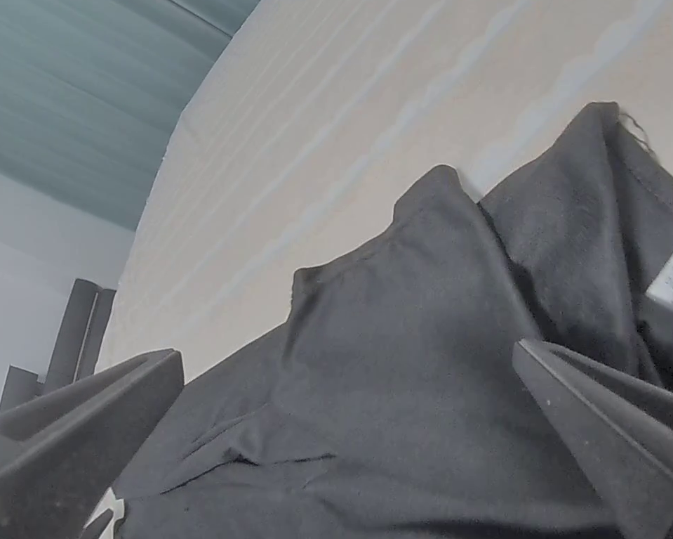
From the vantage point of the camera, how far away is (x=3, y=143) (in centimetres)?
159.3

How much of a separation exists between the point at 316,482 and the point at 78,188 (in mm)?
2473

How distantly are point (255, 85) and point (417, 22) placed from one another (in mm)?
417

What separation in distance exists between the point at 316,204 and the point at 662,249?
0.771ft

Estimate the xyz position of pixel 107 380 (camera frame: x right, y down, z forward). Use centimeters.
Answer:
(-5.0, 2.7, 7.4)

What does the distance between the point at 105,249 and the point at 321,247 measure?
96.81 inches

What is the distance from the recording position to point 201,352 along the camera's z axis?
38.9 centimetres

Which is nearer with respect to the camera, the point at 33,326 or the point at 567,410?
the point at 567,410

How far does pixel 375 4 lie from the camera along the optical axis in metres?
0.317

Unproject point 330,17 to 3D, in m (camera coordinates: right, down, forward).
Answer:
(-0.008, -0.332, 0.409)

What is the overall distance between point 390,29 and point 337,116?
96mm

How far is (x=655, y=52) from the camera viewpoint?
106 mm

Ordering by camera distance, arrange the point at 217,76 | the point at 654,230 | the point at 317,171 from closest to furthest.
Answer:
the point at 654,230 < the point at 317,171 < the point at 217,76

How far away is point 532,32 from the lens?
0.159 m

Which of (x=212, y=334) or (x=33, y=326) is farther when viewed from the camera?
(x=33, y=326)

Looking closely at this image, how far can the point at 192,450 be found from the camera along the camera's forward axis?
0.305 metres

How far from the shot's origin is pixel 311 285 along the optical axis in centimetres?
24.4

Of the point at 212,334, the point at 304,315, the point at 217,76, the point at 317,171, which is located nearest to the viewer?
the point at 304,315

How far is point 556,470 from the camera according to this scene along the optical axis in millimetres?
110

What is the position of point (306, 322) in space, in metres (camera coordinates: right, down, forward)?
(-0.019, 0.035, 0.242)

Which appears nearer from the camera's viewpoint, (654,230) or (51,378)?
(654,230)

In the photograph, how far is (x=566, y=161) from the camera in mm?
120

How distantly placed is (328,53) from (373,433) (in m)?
0.386
